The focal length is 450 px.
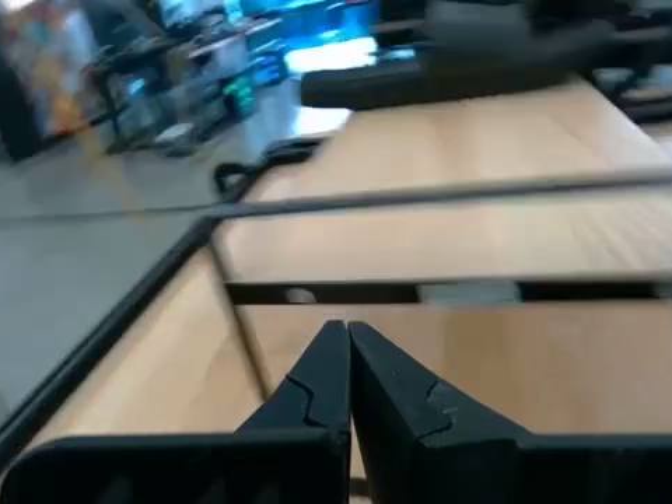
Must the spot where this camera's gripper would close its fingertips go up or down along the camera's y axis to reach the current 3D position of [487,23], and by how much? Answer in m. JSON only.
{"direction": "up", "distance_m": 0.199}

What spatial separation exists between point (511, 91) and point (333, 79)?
5.70 inches

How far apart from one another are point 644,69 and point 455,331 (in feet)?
1.741

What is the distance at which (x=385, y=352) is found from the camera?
86 millimetres

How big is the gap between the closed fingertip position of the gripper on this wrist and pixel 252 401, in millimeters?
246

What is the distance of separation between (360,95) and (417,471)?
14.60 inches

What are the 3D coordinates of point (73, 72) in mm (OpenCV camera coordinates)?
(-2613, -1793, 4331)

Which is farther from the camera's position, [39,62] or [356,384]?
[39,62]

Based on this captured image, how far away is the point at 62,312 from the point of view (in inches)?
87.14

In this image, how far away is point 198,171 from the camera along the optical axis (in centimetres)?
373.2

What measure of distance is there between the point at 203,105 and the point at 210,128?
267 millimetres

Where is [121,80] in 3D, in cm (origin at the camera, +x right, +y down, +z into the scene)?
(-206.5, -164.8, 421.8)

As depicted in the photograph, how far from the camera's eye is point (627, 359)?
0.312 metres

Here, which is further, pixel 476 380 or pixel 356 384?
pixel 476 380

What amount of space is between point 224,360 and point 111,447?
0.357 metres

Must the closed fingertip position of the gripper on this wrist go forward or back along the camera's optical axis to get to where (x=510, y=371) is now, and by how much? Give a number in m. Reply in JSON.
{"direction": "forward", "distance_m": 0.209}

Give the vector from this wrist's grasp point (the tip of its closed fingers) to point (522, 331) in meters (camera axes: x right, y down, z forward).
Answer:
(0.138, 0.039, 0.240)

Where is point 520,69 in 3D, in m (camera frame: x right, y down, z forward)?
(0.143, -0.142, 0.363)

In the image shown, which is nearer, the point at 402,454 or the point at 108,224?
the point at 402,454

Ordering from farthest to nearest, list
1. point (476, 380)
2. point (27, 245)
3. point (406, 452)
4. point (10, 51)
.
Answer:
point (10, 51) → point (27, 245) → point (476, 380) → point (406, 452)

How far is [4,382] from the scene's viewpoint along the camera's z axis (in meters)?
1.809

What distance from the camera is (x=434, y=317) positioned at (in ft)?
1.248

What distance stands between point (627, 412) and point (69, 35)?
525.4 cm

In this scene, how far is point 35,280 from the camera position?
258.0 centimetres

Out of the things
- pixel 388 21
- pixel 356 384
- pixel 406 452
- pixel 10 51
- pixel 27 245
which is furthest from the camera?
pixel 10 51

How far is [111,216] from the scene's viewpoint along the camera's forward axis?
3278mm

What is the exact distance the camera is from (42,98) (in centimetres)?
435.6
